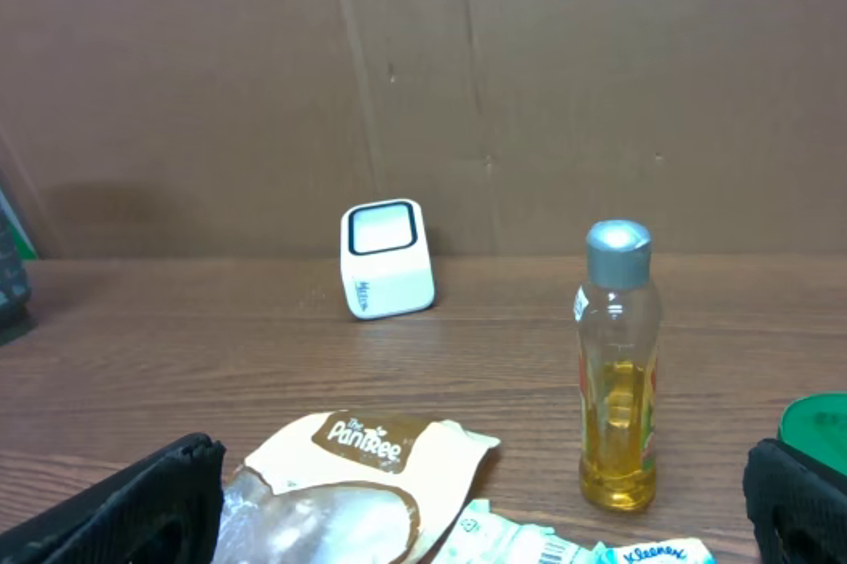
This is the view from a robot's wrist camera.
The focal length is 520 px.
If each half of the frame held a separate inventory, which half's inventory, right or left, would be missing the yellow bottle located at (617,307)?
left
Panning which way, right or left, would bring the yellow bottle located at (617,307) through the centre of the view before it exits?
right
